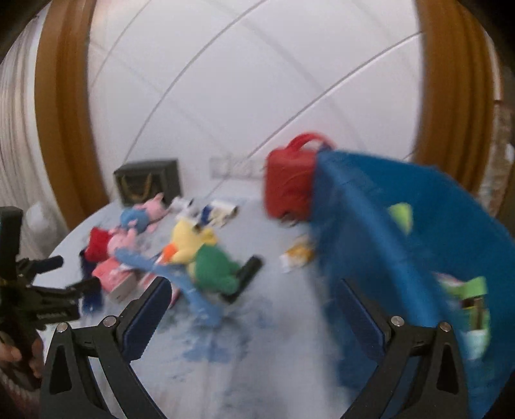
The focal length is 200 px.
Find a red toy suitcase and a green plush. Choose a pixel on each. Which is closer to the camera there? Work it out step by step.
Red toy suitcase: at (290, 166), depth ≈ 56.1 cm
Green plush: at (215, 271), depth ≈ 38.7 cm
Compare the depths: 38.7 < 56.1
Answer: green plush
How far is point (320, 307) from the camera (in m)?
0.405
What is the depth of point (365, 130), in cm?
60.5
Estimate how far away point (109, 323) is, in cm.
6.1
